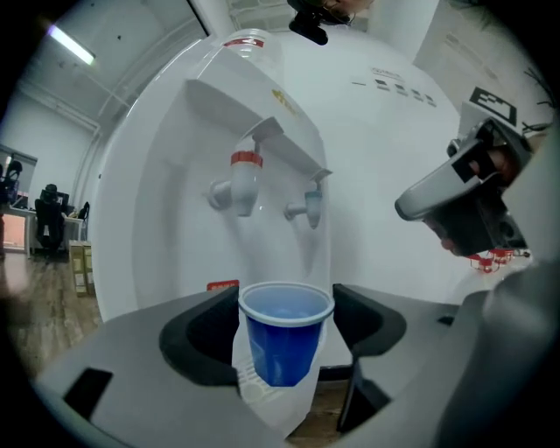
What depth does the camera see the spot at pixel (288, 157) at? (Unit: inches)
7.8
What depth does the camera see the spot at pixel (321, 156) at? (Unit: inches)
9.2
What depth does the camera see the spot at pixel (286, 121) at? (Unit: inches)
6.1
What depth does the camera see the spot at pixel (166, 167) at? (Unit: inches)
3.3
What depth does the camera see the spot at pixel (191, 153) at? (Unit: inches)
3.9
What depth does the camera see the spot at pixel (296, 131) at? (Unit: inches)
6.8
